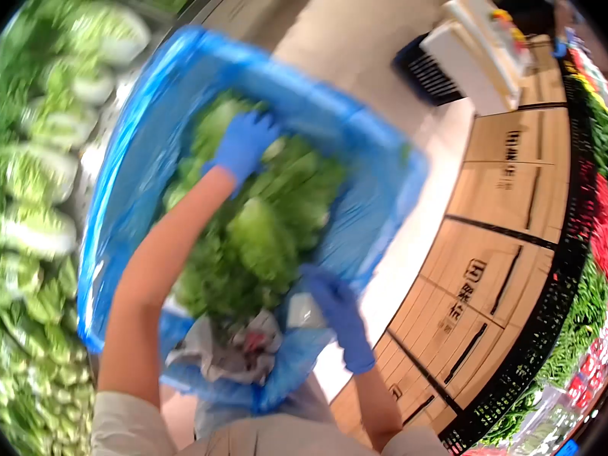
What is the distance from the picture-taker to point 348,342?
28.2cm

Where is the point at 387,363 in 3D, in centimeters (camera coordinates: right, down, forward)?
(50.1, 79.3, 114.4)

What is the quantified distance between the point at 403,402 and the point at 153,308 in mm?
1310

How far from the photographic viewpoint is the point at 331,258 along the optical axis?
0.442 m

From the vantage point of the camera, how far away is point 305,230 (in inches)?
19.77

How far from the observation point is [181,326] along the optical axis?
1.435 feet

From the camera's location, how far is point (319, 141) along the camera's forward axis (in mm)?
472

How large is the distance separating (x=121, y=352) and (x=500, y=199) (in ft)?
4.690

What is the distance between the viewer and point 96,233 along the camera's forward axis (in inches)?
9.90

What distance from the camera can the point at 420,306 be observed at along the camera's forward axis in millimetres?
1172

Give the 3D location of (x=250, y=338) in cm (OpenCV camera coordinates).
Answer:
(-11.4, 23.9, 45.8)

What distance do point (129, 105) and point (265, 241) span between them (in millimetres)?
332

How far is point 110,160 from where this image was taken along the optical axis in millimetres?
235

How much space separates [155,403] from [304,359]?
0.268 meters

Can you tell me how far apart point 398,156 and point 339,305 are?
23.0 cm

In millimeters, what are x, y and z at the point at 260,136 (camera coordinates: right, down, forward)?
(-71, -152, 364)

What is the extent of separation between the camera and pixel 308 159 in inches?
18.51

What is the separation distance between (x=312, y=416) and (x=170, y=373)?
1.050 ft
